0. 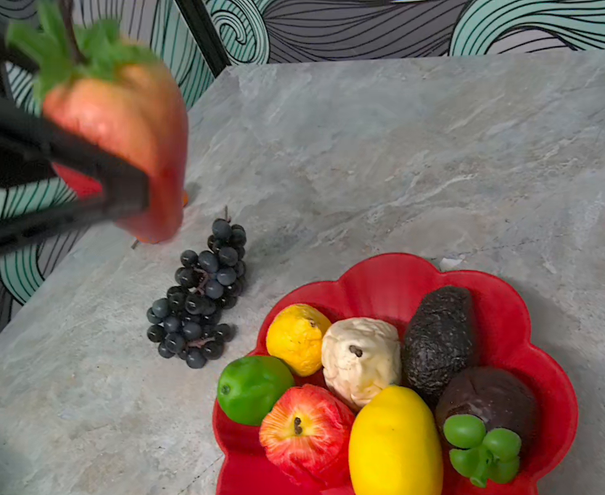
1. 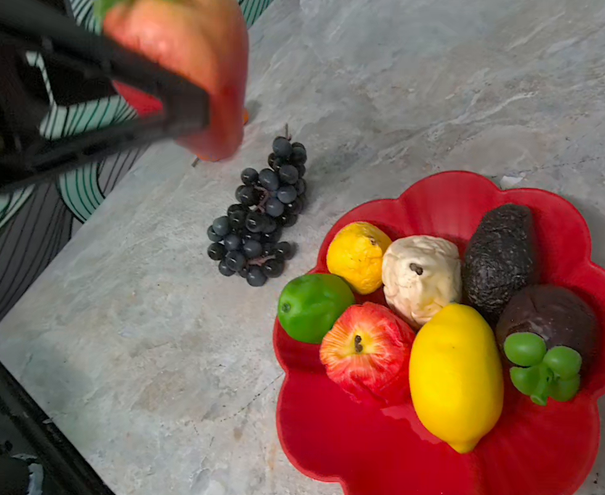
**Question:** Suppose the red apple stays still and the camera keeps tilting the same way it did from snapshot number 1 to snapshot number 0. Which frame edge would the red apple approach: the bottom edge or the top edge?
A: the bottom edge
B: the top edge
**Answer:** A

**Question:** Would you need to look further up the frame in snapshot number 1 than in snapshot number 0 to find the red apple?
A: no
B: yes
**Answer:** B

